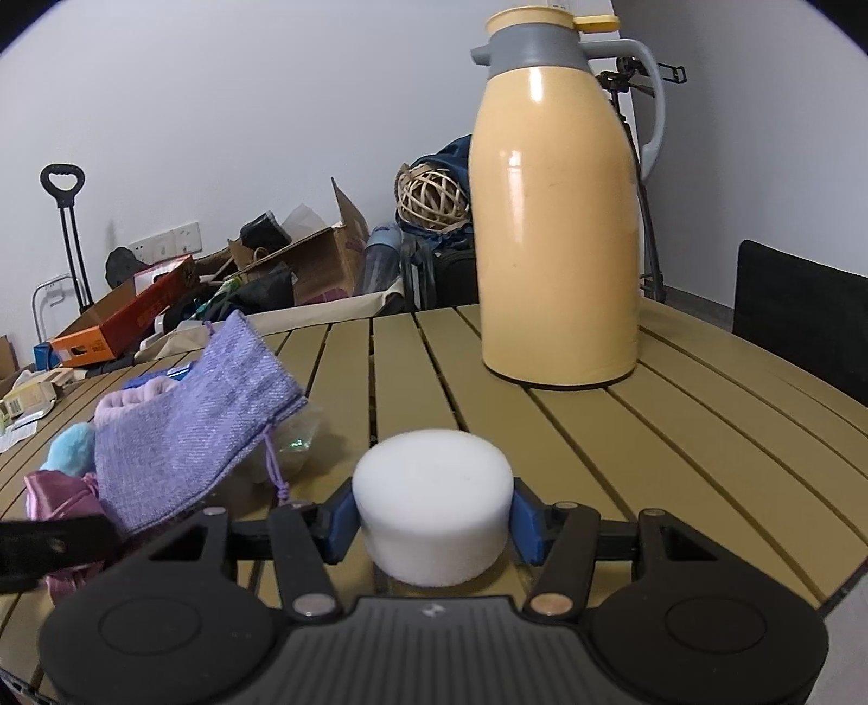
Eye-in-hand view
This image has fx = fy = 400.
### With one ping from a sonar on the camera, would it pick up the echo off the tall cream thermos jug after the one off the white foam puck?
Yes

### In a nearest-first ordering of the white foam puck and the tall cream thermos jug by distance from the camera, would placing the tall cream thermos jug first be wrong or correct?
Wrong

